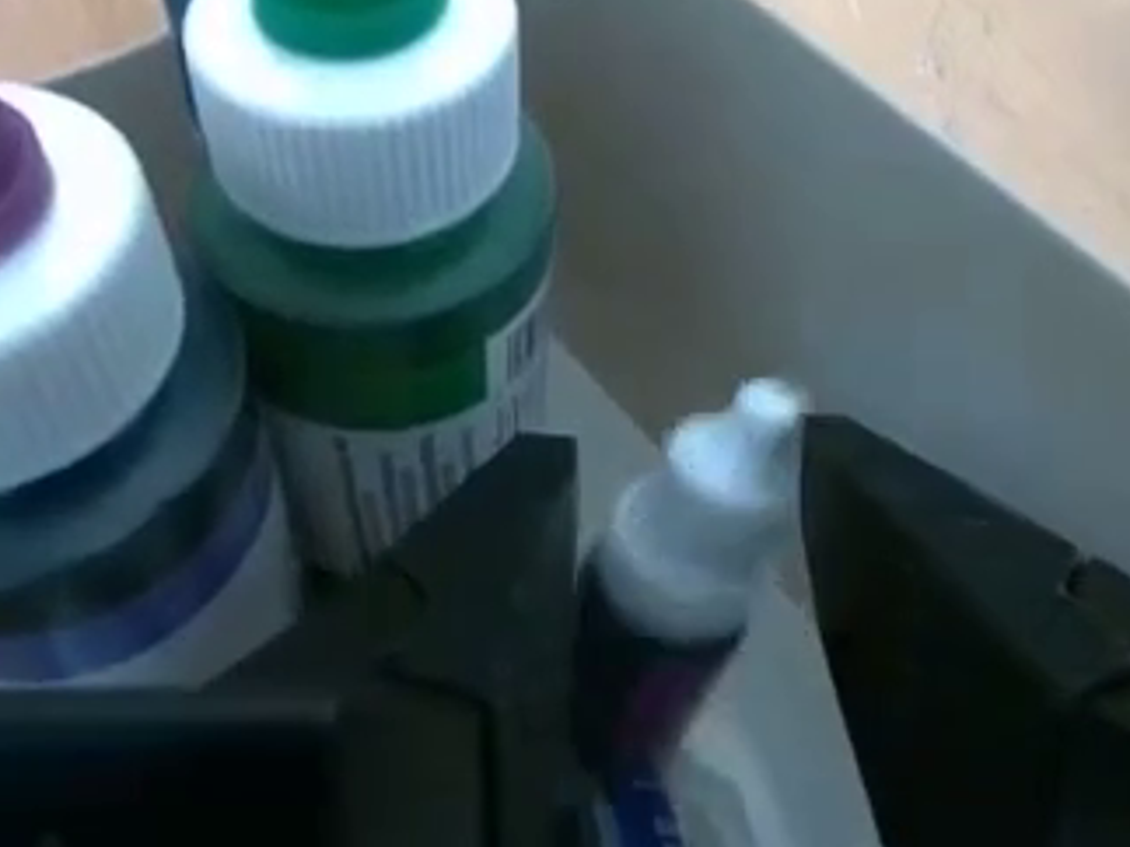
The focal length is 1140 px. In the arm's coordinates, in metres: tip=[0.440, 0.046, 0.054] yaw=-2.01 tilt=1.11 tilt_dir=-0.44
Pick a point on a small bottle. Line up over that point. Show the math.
Small bottle: pixel (690, 547)
Going straight down, the gripper lands at: (693, 457)
Offset right in the image ≈ 0.000 m
Offset up in the image ≈ -0.009 m
Image right, in the arm's axes = (cos(yaw), sin(yaw)) = (cos(-2.01), sin(-2.01)) = (-0.425, -0.905)
Image up, in the arm's axes = (-sin(yaw), cos(yaw)) = (0.905, -0.425)
Move = offset right × image right + offset up × image up = 0.000 × (-0.425, -0.905) + (-0.009) × (0.905, -0.425) = (-0.008, 0.004) m
Target = tip + move = (0.440, 0.046) + (-0.008, 0.004) = (0.432, 0.050) m
Distance to move = √((-0.008)² + 0.004²) = 0.009 m
Lined up to begin with (within 0.02 m)? 0.009 < 0.02, so yes
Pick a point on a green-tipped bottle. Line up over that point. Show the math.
Green-tipped bottle: pixel (351, 155)
Going straight down, the gripper lands at: (693, 457)
Offset right in the image ≈ -0.029 m
Offset up in the image ≈ 0.004 m
Image right, in the arm's axes = (cos(yaw), sin(yaw)) = (cos(-2.01), sin(-2.01)) = (-0.425, -0.905)
Image up, in the arm's axes = (-sin(yaw), cos(yaw)) = (0.905, -0.425)
Move = offset right × image right + offset up × image up = -0.029 × (-0.425, -0.905) + 0.004 × (0.905, -0.425) = (0.016, 0.025) m
Target = tip + move = (0.440, 0.046) + (0.016, 0.025) = (0.456, 0.071) m
Distance to move = √(0.016² + 0.025²) = 0.030 m
Lined up to begin with (within 0.02 m)? 0.030 ≥ 0.02, so no
